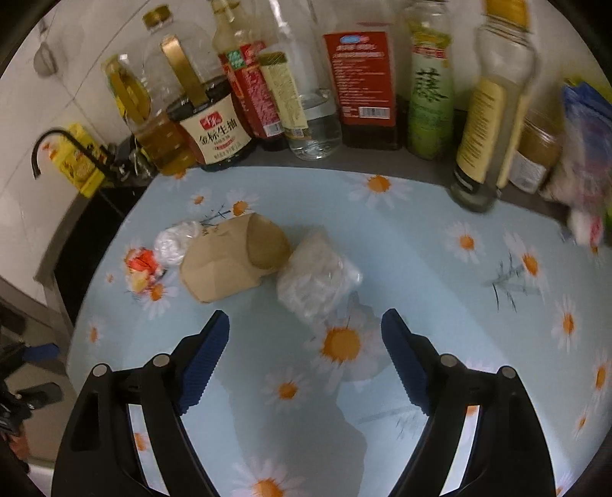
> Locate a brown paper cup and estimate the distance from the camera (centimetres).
(233, 264), 18.2 cm
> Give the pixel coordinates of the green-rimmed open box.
I can't find the green-rimmed open box in this picture.
